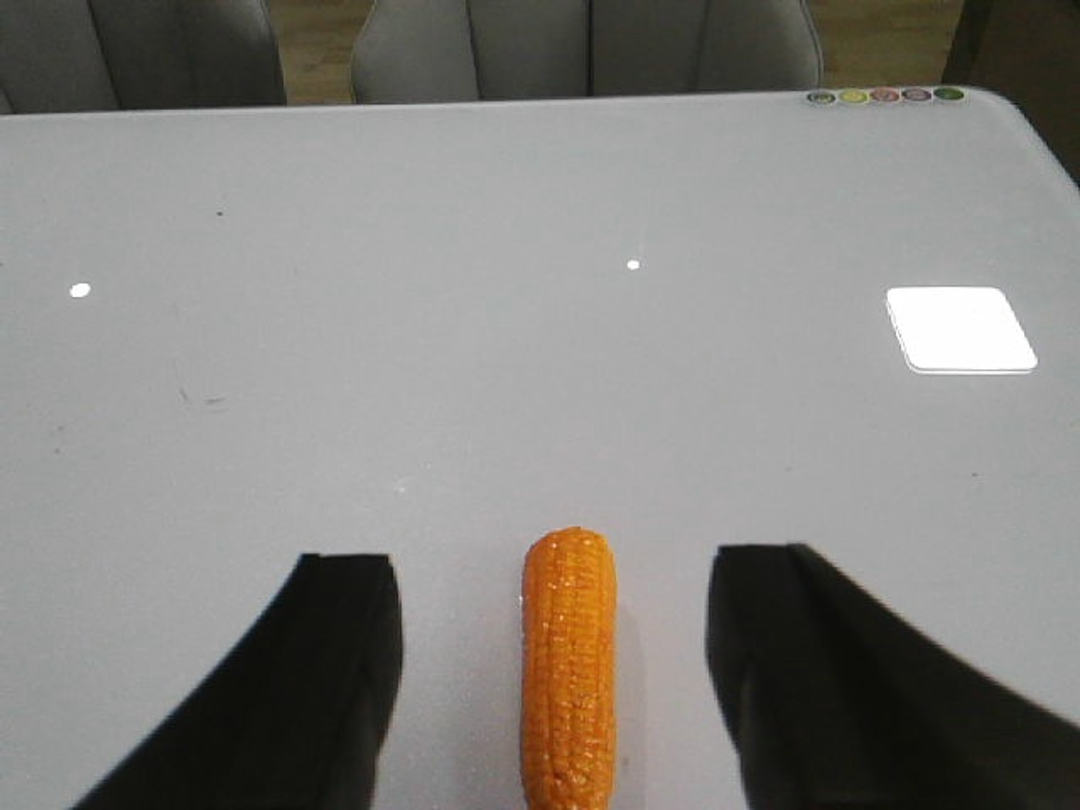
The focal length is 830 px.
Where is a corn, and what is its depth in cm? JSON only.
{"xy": [567, 583], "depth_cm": 36.9}
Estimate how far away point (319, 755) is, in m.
0.08
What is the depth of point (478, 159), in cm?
72.1
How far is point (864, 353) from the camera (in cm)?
52.9
